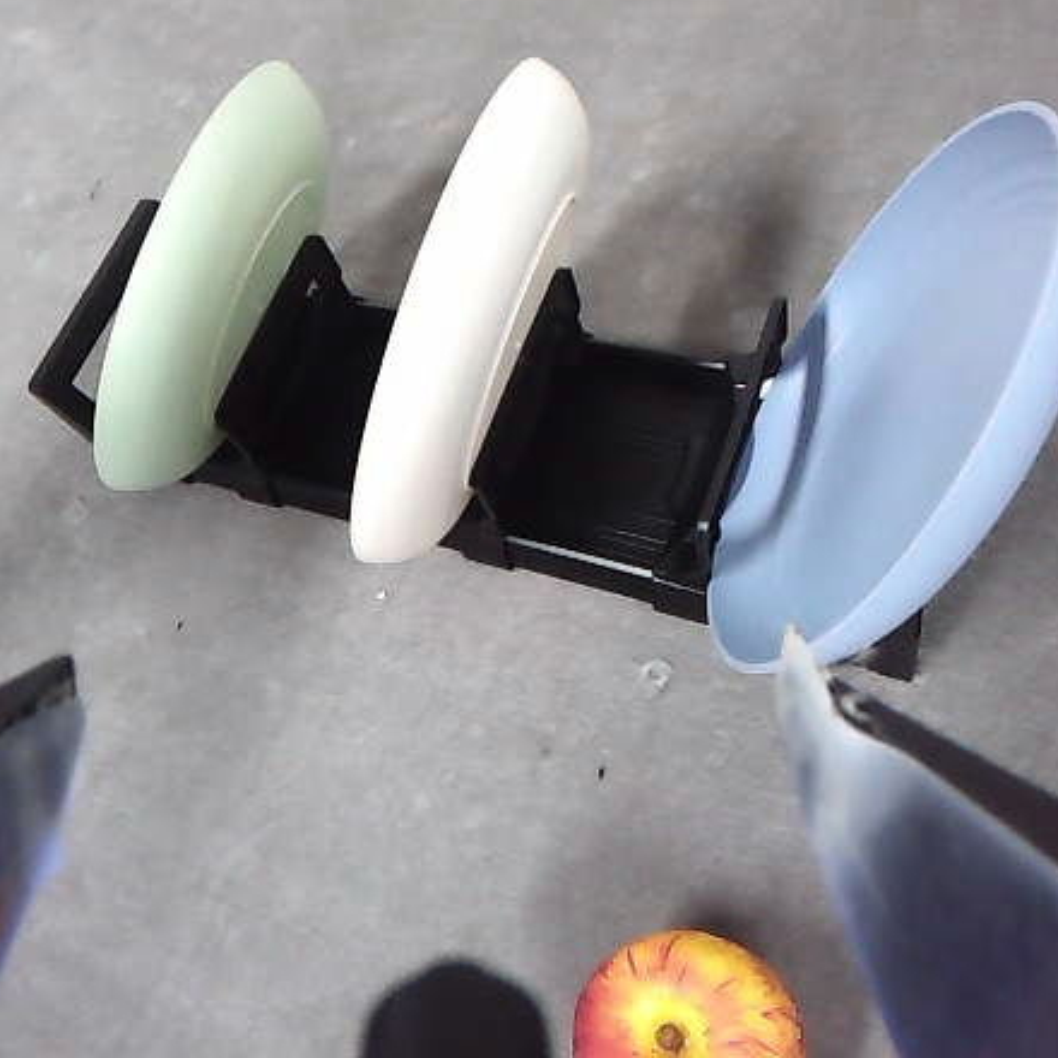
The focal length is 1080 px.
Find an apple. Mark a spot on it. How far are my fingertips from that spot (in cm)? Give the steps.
Where the fingertips would meet: at (439, 686), depth ≈ 13.4 cm
Apple: at (684, 996), depth ≈ 32.6 cm
Forward = object depth - fingertip depth = 32.6 - 13.4 = 19.2 cm
Right of the fingertips ≈ 7.3 cm
Down from the fingertips ≈ 13.0 cm
Straight-line distance = √(forward² + right² + down²) = √(19.2² + 7.3² + 13.0²) = 24.3 cm
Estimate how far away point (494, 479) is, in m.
0.460
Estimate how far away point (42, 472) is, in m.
0.595
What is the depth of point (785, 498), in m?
0.408
